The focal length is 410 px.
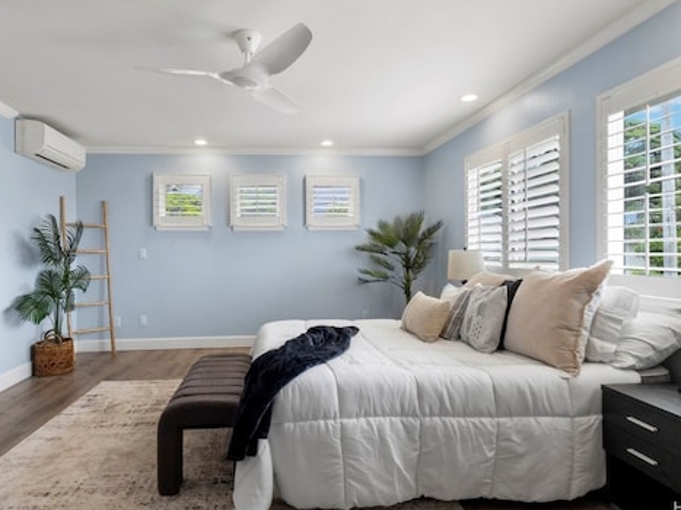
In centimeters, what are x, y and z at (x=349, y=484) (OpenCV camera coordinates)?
(3, 103, 186)

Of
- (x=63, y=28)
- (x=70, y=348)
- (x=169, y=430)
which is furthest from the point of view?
(x=70, y=348)

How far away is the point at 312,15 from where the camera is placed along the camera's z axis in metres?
2.35

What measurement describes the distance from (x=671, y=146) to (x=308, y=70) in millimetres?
2252

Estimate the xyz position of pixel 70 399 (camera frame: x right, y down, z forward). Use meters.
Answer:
(-2.30, 1.23, 3.31)

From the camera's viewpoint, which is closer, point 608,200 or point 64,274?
point 608,200

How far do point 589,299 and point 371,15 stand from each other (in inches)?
76.3

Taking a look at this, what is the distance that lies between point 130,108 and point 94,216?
195cm

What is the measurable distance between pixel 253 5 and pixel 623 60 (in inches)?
85.8

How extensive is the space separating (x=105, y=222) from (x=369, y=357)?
418 cm

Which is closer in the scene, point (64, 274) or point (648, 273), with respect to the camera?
point (648, 273)

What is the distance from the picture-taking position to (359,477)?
1.87 metres

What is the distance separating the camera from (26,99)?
3.40 meters

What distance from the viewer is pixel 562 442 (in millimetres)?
2002

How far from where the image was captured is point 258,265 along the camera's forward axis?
527 cm

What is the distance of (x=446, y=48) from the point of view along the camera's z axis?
9.21ft

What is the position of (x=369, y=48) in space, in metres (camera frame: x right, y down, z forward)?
(0.18, -1.38, 2.76)

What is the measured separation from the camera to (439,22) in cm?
248

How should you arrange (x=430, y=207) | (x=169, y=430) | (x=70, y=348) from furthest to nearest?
(x=430, y=207)
(x=70, y=348)
(x=169, y=430)

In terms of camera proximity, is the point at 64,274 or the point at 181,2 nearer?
the point at 181,2

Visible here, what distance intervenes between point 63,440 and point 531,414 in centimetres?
280

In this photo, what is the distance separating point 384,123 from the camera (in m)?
4.38

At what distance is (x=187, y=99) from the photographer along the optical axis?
3.51 meters
